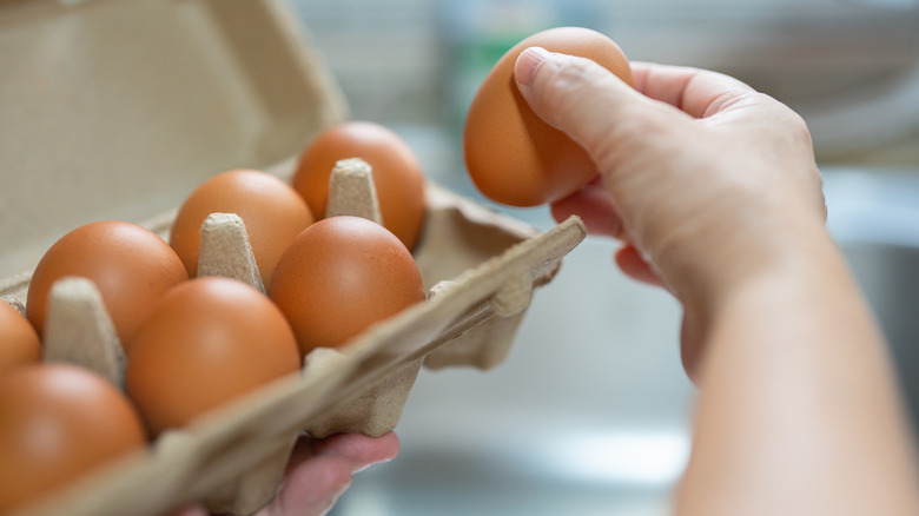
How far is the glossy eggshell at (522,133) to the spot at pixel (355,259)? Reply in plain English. Somewhere around 63 millimeters.
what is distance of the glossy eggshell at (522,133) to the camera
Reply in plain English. Depth: 340 millimeters.
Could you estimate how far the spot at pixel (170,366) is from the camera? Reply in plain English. Approximately 284 millimeters.
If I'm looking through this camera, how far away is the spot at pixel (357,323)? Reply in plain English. Roughly 310 millimeters from the viewpoint.
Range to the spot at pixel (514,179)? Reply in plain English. Estimated at 343 millimeters.
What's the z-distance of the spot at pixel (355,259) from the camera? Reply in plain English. Maybe 313 millimeters.
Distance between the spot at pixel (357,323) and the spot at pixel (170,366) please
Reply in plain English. ~50 millimeters
